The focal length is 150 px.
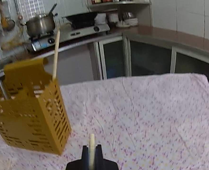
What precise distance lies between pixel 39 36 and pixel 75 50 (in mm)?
327

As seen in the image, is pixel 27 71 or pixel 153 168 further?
pixel 27 71

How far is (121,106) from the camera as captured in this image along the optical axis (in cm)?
36.2

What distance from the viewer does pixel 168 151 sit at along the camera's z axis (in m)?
0.233

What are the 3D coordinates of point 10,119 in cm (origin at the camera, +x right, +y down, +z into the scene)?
(-17.0, 5.6, 22.1)

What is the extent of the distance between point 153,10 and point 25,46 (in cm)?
149.0

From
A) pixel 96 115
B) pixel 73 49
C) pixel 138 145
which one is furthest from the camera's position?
pixel 73 49

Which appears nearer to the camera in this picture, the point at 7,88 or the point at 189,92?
the point at 7,88

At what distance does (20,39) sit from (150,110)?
143.8 centimetres

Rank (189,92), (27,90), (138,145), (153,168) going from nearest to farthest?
(153,168) → (138,145) → (27,90) → (189,92)

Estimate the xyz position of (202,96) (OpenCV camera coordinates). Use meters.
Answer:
(0.293, 0.021, 0.365)

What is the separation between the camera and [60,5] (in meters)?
1.430

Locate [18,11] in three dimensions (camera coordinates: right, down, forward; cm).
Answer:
(-81.2, -77.7, 115.1)

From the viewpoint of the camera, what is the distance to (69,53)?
3.741ft

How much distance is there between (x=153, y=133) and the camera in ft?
0.911

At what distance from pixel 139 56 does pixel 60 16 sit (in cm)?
95.9

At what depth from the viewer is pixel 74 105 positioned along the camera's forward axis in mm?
384

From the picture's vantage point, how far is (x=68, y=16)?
49.21 inches

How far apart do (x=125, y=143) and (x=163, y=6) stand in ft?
5.500

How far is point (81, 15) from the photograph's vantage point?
1225 millimetres

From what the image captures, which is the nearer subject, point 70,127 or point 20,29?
point 70,127

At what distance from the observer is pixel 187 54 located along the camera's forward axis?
896 mm

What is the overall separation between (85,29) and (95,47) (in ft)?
0.608
